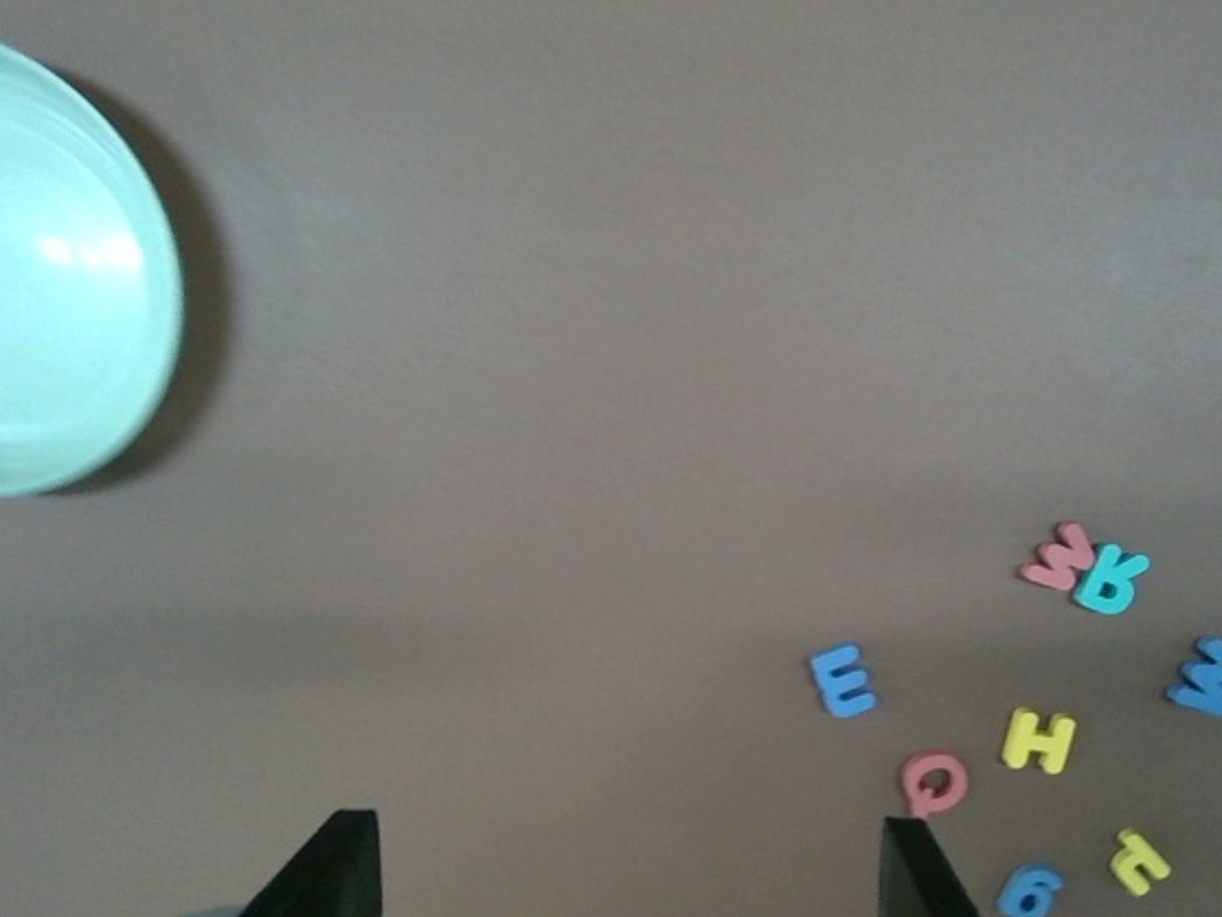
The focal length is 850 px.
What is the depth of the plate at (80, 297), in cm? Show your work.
Physical size ~ 16.5 cm
Edge pixels: (80, 95), (80, 477)
Size in the image = 477 - 95 = 382 px
Depth = focal length * physical size / size in the image = 850 * 16.5 / 382 = 36.7 cm
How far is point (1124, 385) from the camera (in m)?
0.414
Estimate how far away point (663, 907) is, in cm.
46.9
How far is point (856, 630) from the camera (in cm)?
43.8
